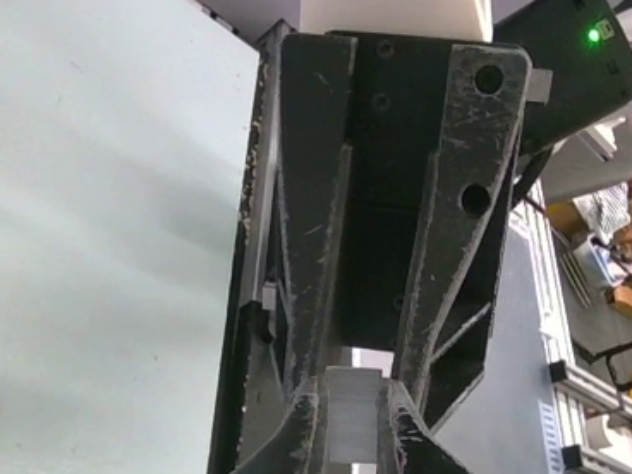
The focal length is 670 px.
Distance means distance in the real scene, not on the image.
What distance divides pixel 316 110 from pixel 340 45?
0.75 inches

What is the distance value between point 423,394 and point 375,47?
9.8cm

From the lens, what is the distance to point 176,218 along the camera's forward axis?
552 mm

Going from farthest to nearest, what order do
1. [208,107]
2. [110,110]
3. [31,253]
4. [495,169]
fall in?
[208,107], [110,110], [31,253], [495,169]

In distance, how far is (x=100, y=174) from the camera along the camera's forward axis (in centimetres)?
52.0

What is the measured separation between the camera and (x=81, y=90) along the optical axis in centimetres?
54.0

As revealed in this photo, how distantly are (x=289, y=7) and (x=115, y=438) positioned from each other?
0.549m

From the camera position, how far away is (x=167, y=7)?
2.122ft

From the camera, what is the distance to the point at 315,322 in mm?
164

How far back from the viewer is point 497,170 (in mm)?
175

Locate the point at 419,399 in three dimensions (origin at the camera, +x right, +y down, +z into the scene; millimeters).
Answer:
(27, 42, 169)

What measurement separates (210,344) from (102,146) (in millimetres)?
173

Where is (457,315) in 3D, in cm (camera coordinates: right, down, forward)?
(4.2, 2.3, 19.8)

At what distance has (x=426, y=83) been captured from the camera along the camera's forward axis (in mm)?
188

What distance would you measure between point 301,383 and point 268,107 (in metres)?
0.567

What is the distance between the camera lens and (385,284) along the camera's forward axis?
193 mm

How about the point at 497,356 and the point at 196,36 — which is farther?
the point at 497,356

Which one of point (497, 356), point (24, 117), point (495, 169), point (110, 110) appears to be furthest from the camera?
point (497, 356)

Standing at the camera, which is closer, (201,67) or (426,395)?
(426,395)

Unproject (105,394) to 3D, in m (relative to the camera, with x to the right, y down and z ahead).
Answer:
(-0.139, 0.105, 0.450)

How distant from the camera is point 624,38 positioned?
0.244 m

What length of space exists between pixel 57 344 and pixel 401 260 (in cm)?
32.4
